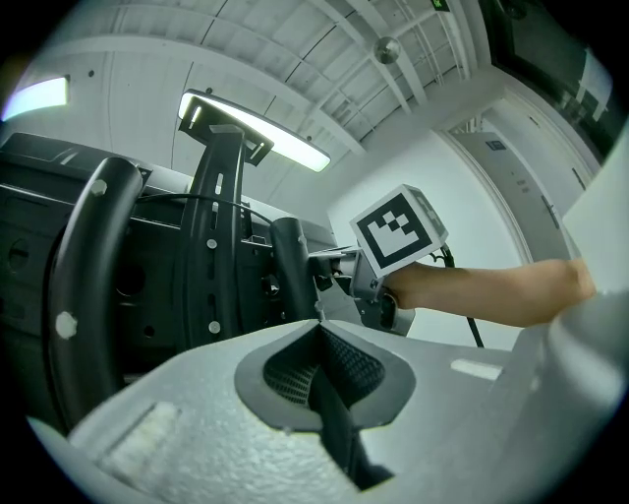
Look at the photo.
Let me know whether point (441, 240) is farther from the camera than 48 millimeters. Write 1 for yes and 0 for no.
1
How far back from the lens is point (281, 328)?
9.3 centimeters
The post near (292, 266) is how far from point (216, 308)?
9.8 centimeters
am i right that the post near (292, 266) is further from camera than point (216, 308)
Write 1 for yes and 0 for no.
1
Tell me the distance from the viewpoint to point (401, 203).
11.0 centimeters
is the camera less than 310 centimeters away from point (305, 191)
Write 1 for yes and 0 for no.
1
